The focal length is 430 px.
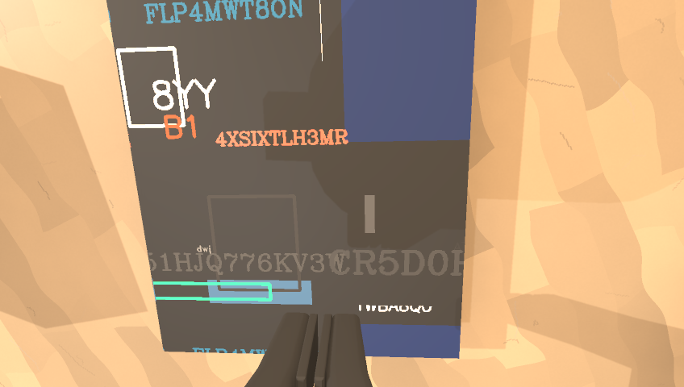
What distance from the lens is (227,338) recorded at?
0.178 metres

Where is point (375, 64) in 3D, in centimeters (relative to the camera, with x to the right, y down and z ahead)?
(1.1, -4.3, 14.4)

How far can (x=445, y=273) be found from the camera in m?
0.162

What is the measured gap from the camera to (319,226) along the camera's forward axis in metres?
0.161

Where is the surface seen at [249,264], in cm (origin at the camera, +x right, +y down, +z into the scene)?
(-3.6, 2.8, 16.8)

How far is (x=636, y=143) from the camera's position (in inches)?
6.42

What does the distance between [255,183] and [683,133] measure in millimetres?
161

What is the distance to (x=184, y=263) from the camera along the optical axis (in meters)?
0.170

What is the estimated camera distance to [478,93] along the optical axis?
0.163m

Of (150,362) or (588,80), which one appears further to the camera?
(150,362)

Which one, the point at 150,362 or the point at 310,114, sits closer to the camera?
the point at 310,114

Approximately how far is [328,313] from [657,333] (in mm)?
141

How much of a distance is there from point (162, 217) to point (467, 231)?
12.2 centimetres

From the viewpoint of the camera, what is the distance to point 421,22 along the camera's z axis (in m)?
0.139

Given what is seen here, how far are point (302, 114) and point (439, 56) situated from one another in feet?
0.164

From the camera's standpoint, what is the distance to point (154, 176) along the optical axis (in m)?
0.161

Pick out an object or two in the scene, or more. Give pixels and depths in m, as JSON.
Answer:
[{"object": "book", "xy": [301, 165], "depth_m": 0.156}]

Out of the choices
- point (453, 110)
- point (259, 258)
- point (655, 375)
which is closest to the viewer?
point (453, 110)
